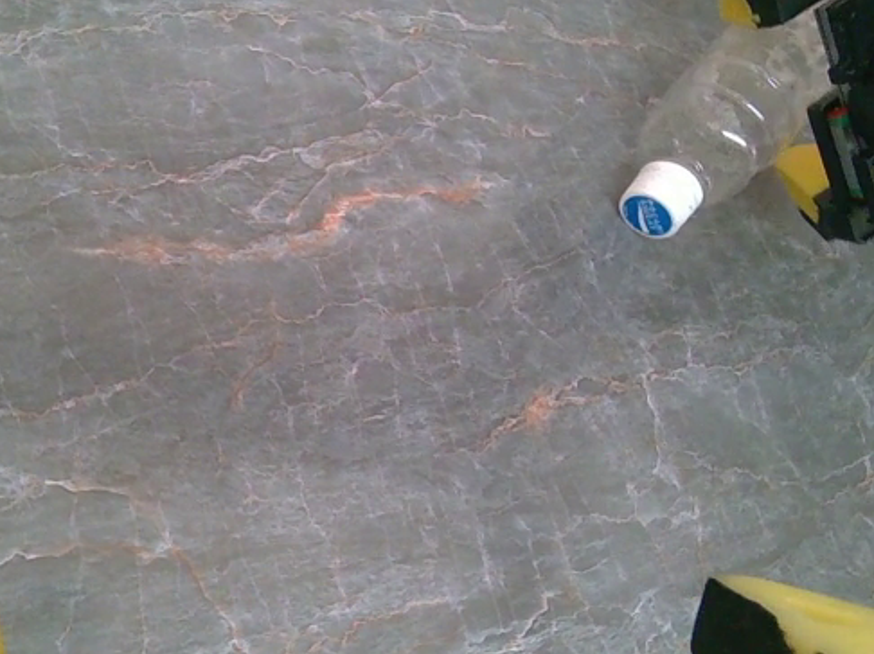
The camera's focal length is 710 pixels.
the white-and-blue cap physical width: 3.1 centimetres
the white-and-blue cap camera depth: 32.3 centimetres
